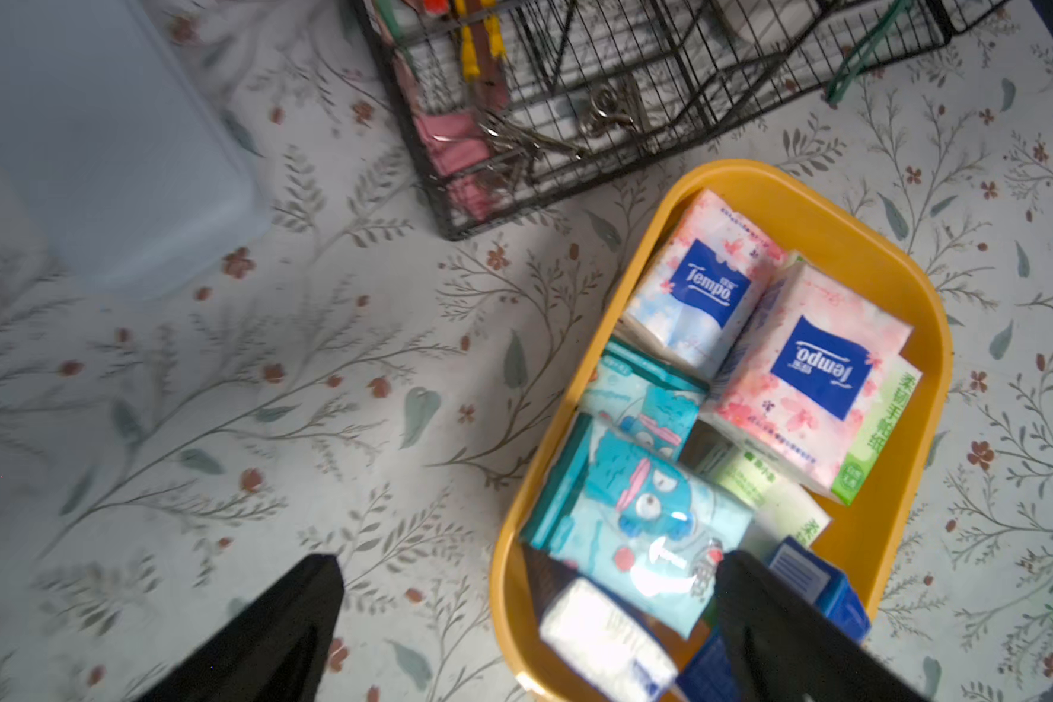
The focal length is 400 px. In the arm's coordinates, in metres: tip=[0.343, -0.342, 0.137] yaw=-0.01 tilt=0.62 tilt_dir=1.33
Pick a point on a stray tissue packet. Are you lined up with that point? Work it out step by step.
Stray tissue packet: at (638, 394)
Spot straight below the gripper: (483, 474)
Offset right in the picture ≈ 0.066 m
Offset up in the picture ≈ 0.040 m
Picture right, in the arm's axes = (cos(yaw), sin(yaw)) = (cos(-0.01), sin(-0.01)) = (1.000, -0.010)
Picture up, in the arm's axes = (-sin(yaw), cos(yaw)) = (0.010, 1.000)
Move = offset right × picture right + offset up × picture up = 0.066 × (1.000, -0.010) + 0.040 × (0.010, 1.000) = (0.066, 0.039) m
New position = tip + move = (0.343, -0.342) + (0.066, 0.039) = (0.409, -0.303) m
Length of the move = √(0.066² + 0.039²) = 0.077 m
Lined up (within 0.02 m)? 0.077 ≥ 0.02, so no
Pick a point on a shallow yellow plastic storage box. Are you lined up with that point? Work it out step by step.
Shallow yellow plastic storage box: at (797, 216)
Spot straight below the gripper: (483, 474)
Offset right in the picture ≈ 0.155 m
Offset up in the picture ≈ 0.124 m
Picture right, in the arm's axes = (cos(yaw), sin(yaw)) = (cos(-0.01), sin(-0.01)) = (1.000, -0.010)
Picture up, in the arm's axes = (-sin(yaw), cos(yaw)) = (0.010, 1.000)
Move = offset right × picture right + offset up × picture up = 0.155 × (1.000, -0.010) + 0.124 × (0.010, 1.000) = (0.156, 0.122) m
New position = tip + move = (0.343, -0.342) + (0.156, 0.122) = (0.499, -0.220) m
Length of the move = √(0.156² + 0.122²) = 0.198 m
Lined up (within 0.02 m)? 0.198 ≥ 0.02, so no
